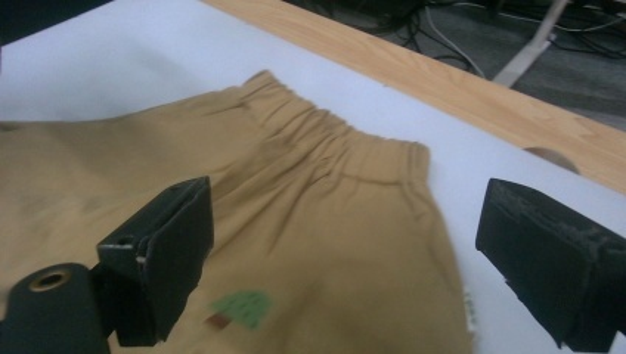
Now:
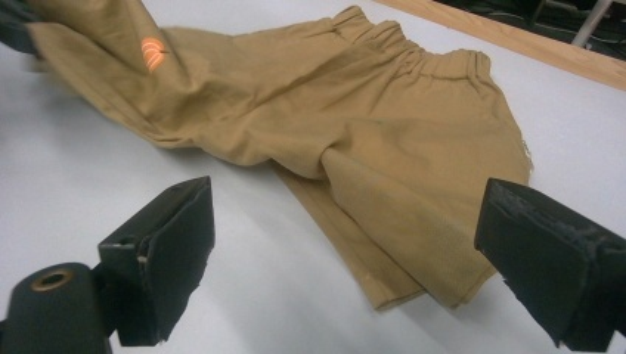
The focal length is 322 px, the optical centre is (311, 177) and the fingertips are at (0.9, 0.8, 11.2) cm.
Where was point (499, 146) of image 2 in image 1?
[438, 305]
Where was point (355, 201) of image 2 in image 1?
out of view
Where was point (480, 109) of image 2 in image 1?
[414, 237]
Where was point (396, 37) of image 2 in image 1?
[311, 123]
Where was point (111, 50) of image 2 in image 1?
out of view
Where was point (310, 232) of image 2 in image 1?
out of view
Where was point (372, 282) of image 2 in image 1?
out of view
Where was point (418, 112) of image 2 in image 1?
[337, 239]
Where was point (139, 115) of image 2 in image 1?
out of view
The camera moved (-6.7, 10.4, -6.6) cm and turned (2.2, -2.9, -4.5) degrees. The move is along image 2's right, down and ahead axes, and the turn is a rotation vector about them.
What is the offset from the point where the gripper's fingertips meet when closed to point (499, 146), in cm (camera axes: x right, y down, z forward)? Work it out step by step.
Match in image 1: (438, 305)
Lens distortion: small
Corrected for the turn = (438, 305) rotated by (-2.2, 2.9, 4.5) degrees = (448, 333)
Disparity in y = 333 − 146 = 187 px
Pixels from centre = 333 − 177 = 156 px
Depth = (focal length × move down − pixels from centre × move ahead) ÷ disparity = (322 × 10.4 − 156 × (-6.6)) ÷ 187 = (3348.8 − (-1029.6)) ÷ 187 = 4378.4 ÷ 187 = 23.4 cm
Right of the camera = (x − centre x) × depth ÷ focal length = (499 − 311) × 23.4 ÷ 322 = 13.7 cm
Down from the camera = (y − centre y) × depth ÷ focal length = (146 − 177) × 23.4 ÷ 322 = -2.3 cm
From the fingertips = (right, down, depth) − fingertips = (13.7, -2.3, 23.4) − (0.9, 0.8, 11.2) = (12.8, -3.1, 12.2) cm
Would closing now pinch that exact spot? no
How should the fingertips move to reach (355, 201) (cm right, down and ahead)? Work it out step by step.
Match in image 1: out of view, so can't triangulate
Depth by eye ≈ 18.5 cm
Right of the camera = (x − centre x) × depth ÷ focal length = (355 − 311) × 18.5 ÷ 322 = 2.5 cm
Down from the camera = (y − centre y) × depth ÷ focal length = (201 − 177) × 18.5 ÷ 322 = 1.4 cm
From the fingertips = (right, down, depth) − fingertips = (2.5, 1.4, 18.5) − (0.9, 0.8, 11.2) = (1.6, 0.6, 7.3) cm
Would closing now pinch that exact spot? no
